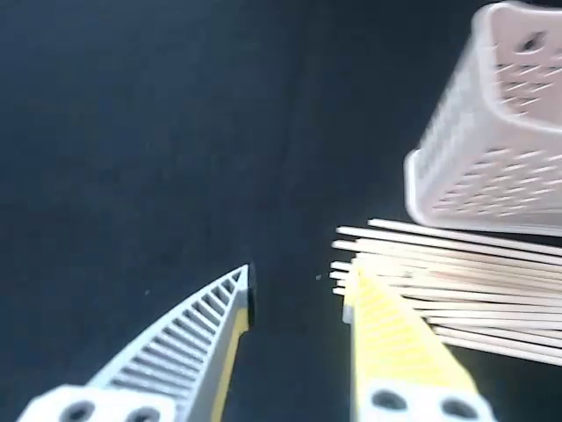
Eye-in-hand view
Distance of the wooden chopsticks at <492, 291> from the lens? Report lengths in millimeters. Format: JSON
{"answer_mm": 299}

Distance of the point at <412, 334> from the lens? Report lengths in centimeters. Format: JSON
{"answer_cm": 9.7}

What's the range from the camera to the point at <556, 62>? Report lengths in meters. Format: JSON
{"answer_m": 0.247}

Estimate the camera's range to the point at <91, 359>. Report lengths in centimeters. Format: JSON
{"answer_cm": 30.7}

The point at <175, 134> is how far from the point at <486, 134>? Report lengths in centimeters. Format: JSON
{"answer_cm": 25.7}

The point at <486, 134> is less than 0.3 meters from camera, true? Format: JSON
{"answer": true}

